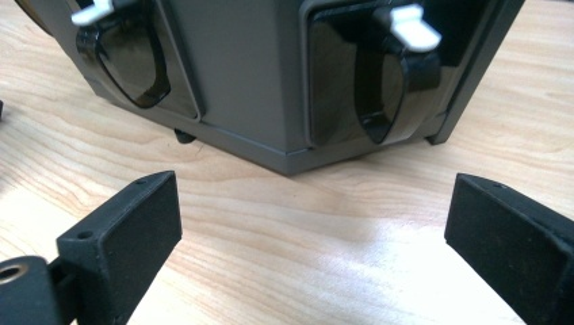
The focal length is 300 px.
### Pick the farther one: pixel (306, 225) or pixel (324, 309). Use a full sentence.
Measured from the camera, the farther of pixel (306, 225) and pixel (324, 309) is pixel (306, 225).

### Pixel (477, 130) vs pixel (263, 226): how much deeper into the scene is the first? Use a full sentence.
The distance from the camera to pixel (477, 130) exceeds that to pixel (263, 226) by 3.4 cm.

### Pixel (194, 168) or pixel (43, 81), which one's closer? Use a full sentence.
Of pixel (43, 81) and pixel (194, 168), the lower depth value goes to pixel (194, 168).

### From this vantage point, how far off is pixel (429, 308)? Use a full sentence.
Pixel (429, 308) has a depth from the camera of 12.9 cm.

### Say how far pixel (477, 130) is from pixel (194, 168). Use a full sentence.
Between pixel (477, 130) and pixel (194, 168), the distance is 18.7 cm.

